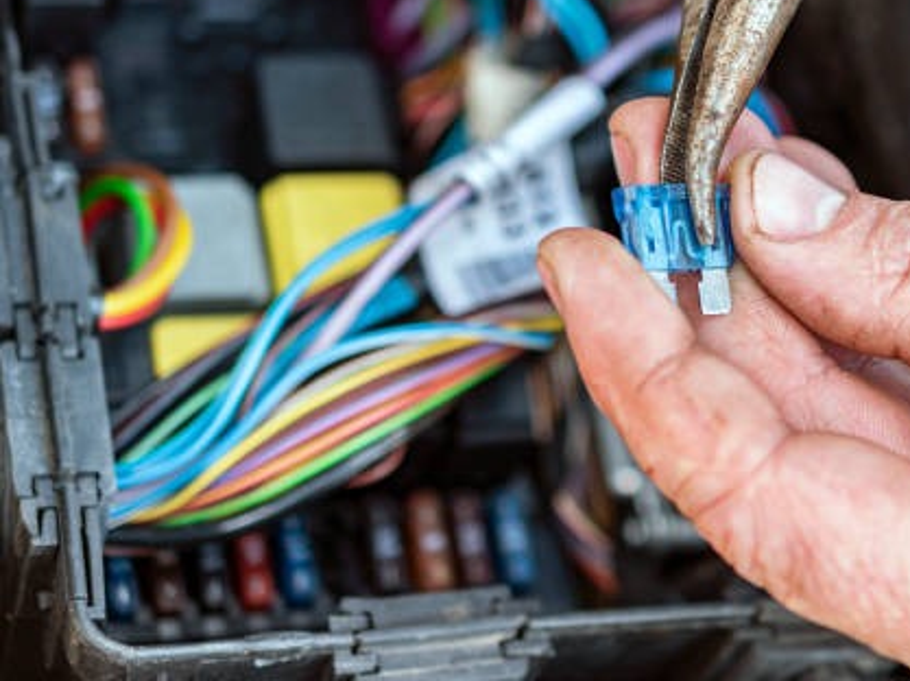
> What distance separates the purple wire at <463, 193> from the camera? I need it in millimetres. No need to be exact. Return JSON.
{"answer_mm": 532}
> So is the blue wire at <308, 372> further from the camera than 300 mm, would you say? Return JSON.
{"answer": true}
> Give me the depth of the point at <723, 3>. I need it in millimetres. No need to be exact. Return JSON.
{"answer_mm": 456}
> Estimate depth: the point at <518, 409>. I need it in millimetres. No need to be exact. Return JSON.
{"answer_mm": 552}
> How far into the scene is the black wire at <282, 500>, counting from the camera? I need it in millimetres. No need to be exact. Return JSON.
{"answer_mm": 497}
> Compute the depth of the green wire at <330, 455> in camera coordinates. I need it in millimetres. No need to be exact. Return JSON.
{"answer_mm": 503}
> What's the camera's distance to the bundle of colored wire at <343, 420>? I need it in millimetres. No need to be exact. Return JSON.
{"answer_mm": 505}
